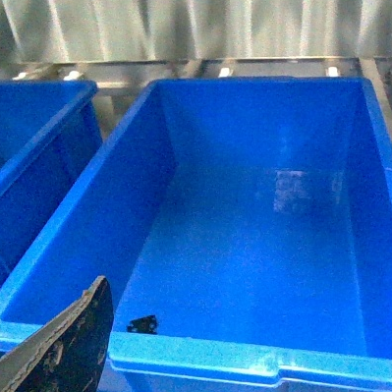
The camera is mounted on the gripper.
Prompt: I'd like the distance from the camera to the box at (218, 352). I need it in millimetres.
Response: About 265 mm

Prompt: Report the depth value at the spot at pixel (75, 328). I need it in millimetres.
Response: About 83 mm

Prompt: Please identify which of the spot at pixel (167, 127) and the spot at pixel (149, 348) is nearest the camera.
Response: The spot at pixel (149, 348)

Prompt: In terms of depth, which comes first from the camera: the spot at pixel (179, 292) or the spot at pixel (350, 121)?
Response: The spot at pixel (179, 292)

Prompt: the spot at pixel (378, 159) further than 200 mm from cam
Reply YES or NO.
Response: YES

